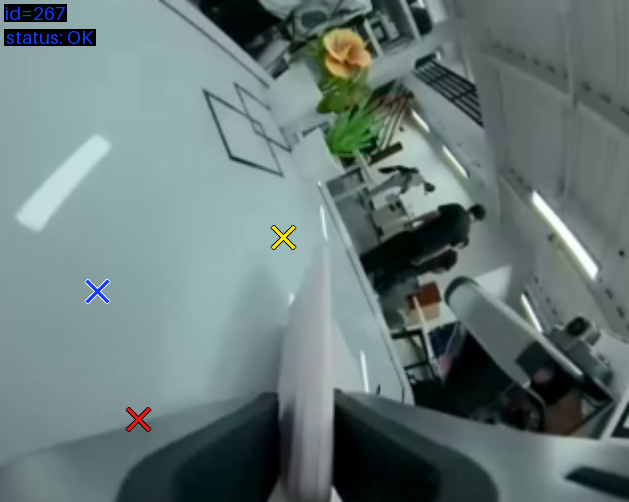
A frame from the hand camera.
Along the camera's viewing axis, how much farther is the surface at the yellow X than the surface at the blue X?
0.148 meters
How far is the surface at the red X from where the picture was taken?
0.069 meters
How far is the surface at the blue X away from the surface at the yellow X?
0.157 meters
